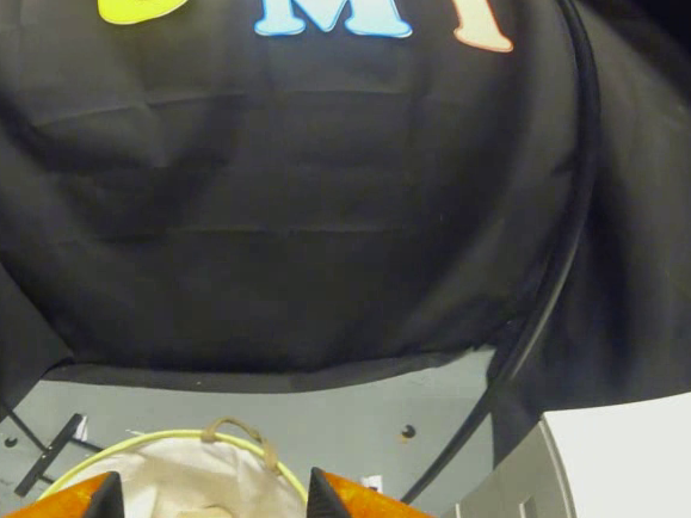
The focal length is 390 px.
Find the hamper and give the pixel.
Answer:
[153,442]

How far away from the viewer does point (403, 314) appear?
1076 mm

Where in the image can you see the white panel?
(641,478)

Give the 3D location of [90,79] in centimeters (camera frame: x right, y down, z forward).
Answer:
(-49.8, -48.9, 61.5)

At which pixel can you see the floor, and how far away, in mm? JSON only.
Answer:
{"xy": [329, 417], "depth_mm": 976}

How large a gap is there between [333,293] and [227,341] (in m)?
0.34

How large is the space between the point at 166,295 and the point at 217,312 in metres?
0.15

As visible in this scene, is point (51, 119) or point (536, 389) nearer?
point (51, 119)

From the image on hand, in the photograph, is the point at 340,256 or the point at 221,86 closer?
the point at 221,86

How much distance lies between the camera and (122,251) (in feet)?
2.67

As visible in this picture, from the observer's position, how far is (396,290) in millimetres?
1014

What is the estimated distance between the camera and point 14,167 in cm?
64.8

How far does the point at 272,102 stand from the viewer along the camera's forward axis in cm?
73.6

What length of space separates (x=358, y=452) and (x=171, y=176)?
89.4 centimetres

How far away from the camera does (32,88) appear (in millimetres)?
579

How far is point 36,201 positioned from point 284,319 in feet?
2.45

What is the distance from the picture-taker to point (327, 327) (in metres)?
1.03

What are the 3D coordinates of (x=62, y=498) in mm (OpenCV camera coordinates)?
(-88, 91, 76)

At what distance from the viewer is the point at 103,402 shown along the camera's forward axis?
0.85 m
